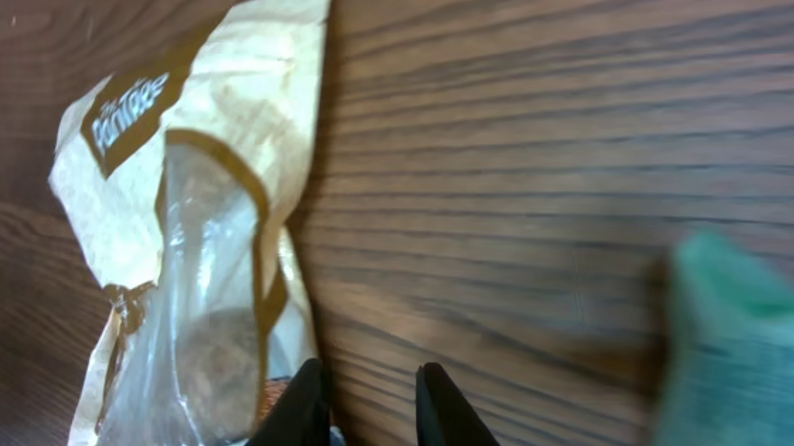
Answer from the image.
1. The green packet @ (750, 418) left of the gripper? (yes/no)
No.
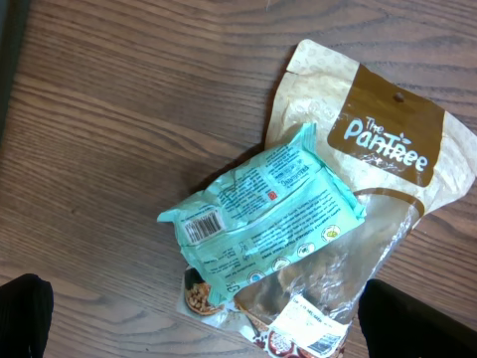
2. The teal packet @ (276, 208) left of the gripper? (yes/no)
No.
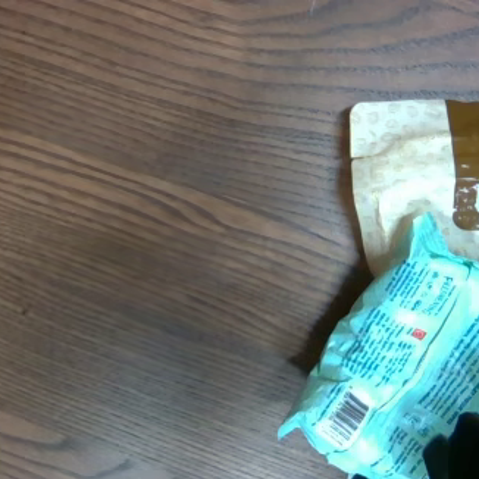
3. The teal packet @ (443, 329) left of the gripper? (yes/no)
No.
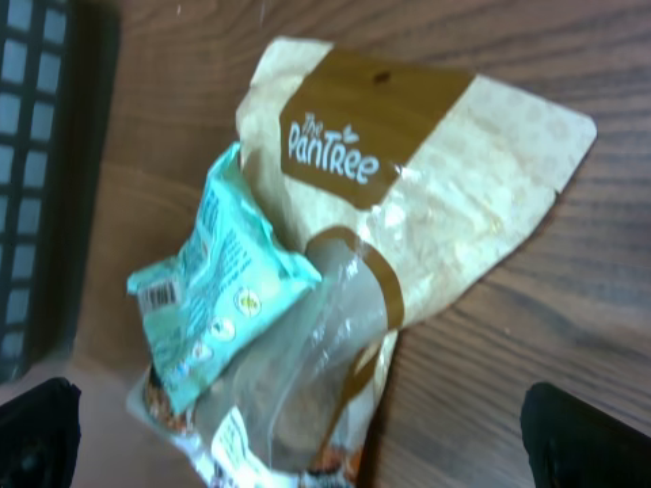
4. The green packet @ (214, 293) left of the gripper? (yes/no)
Yes.
